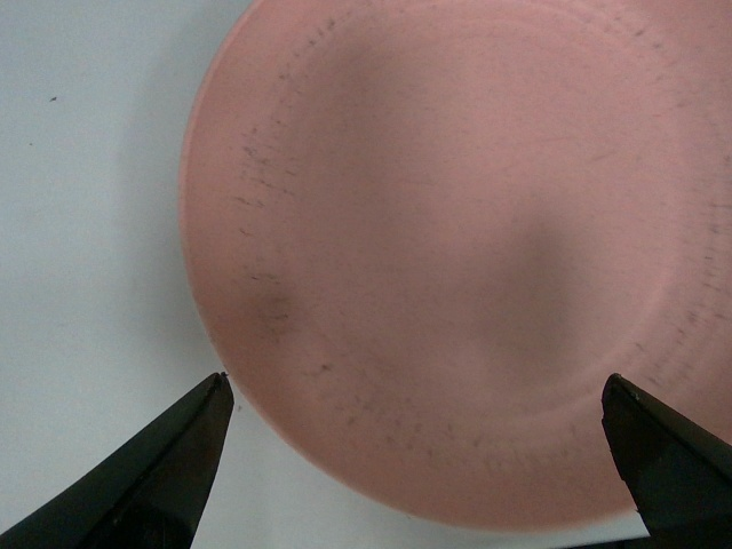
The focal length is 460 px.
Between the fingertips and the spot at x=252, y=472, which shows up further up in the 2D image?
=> The fingertips are further up in the 2D image.
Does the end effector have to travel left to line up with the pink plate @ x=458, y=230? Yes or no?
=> no
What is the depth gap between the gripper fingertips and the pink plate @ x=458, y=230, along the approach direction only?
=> That'd be 8.5 centimetres.
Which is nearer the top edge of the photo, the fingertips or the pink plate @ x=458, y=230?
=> The pink plate @ x=458, y=230 is nearer the top of the photo than the fingertips.
